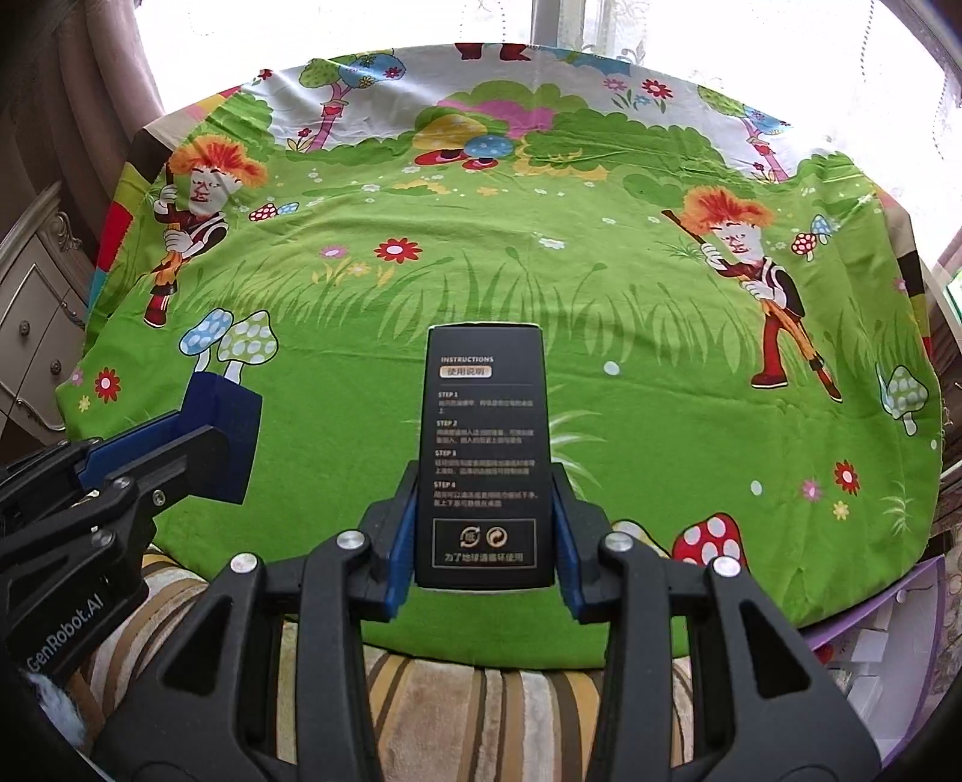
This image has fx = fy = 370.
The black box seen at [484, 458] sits 10.1cm from the camera.
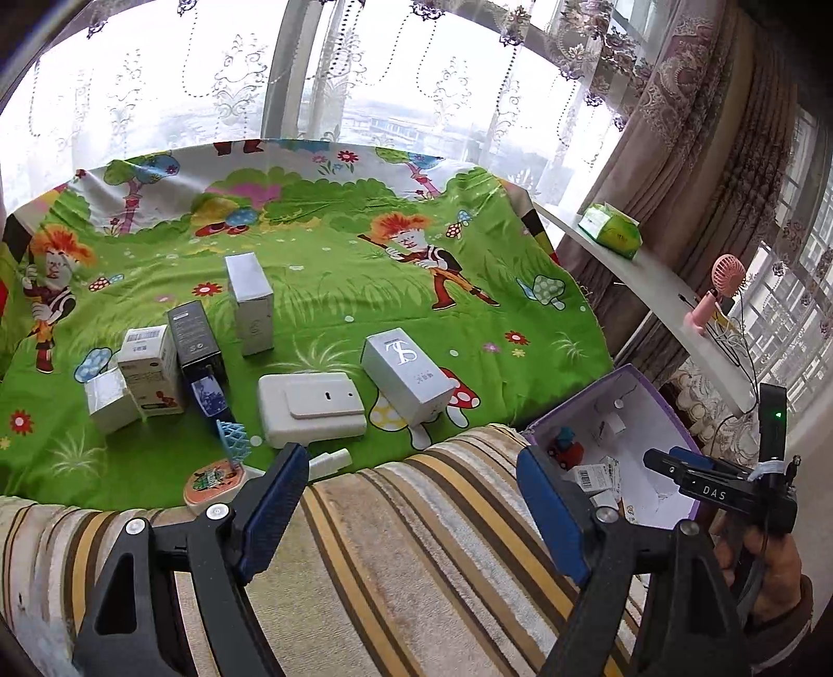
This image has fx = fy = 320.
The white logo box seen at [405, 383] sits 26.6cm from the camera.
